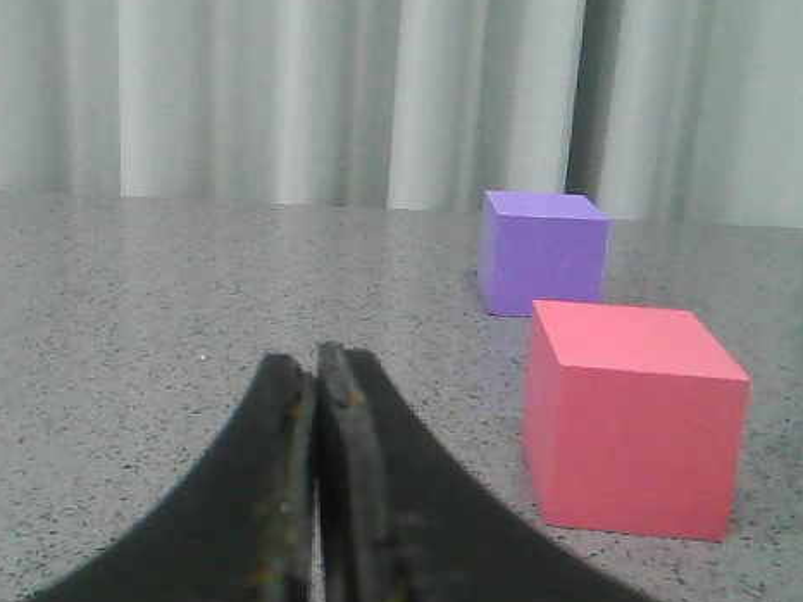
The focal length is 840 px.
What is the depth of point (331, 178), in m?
0.73
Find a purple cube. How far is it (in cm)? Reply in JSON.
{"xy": [543, 240], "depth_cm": 47.1}
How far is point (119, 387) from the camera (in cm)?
38.4
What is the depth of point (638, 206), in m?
0.71
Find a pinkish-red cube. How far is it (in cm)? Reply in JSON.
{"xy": [634, 392], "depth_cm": 27.8}
